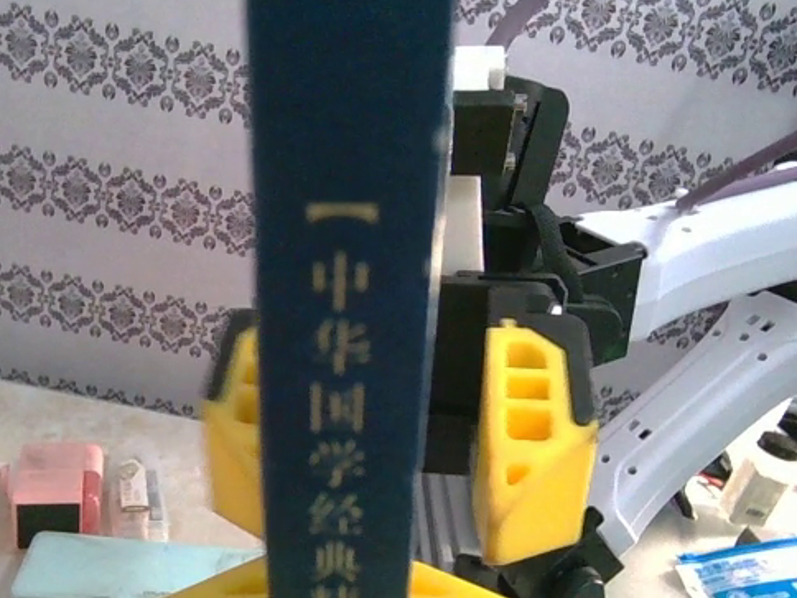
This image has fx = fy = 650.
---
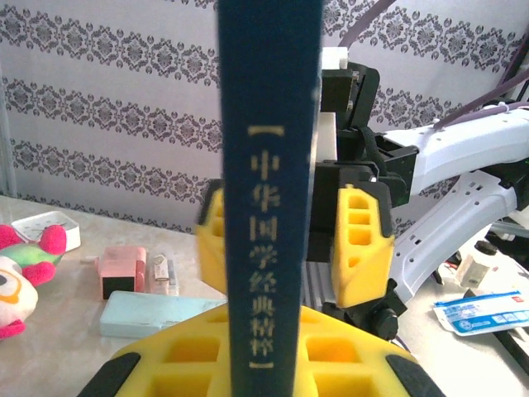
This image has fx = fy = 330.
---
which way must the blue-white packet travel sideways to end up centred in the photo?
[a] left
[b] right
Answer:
a
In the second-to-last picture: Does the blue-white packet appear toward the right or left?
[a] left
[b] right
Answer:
b
